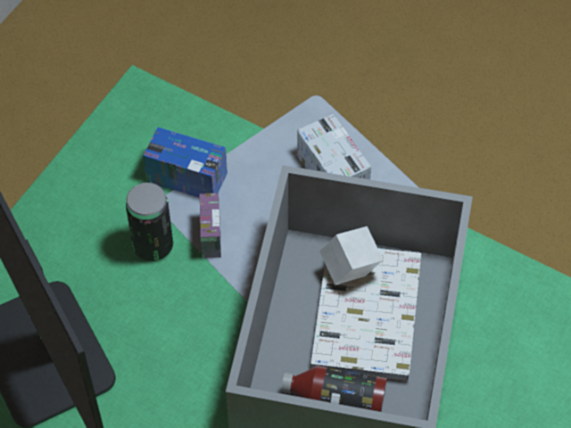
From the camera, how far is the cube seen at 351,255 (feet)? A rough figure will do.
7 feet

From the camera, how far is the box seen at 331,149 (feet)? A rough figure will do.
8 feet

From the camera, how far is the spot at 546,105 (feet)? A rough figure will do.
11 feet

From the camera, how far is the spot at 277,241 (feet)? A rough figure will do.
7 feet

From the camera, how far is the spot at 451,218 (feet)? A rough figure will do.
7 feet

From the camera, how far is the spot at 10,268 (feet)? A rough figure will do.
7 feet

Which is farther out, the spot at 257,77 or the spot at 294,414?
the spot at 257,77

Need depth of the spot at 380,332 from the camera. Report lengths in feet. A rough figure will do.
7 feet

